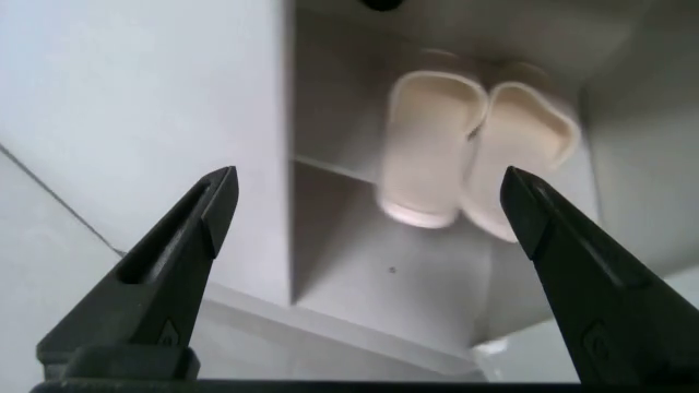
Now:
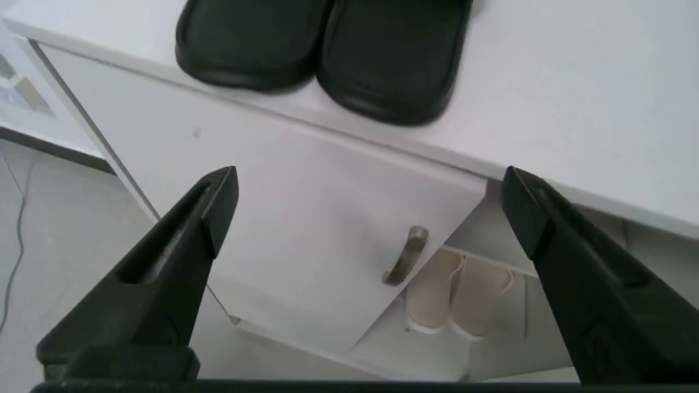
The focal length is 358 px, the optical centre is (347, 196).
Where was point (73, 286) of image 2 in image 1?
out of view
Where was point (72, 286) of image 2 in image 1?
out of view
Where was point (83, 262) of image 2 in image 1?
out of view
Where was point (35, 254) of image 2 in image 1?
out of view
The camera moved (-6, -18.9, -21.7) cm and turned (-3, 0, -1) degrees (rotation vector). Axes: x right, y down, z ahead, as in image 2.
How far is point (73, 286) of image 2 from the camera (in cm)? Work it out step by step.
Match in image 1: out of view, so can't triangulate
Estimated depth ≈ 79.8 cm
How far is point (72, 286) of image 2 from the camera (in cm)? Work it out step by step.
Match in image 1: out of view, so can't triangulate
Estimated depth ≈ 79.8 cm
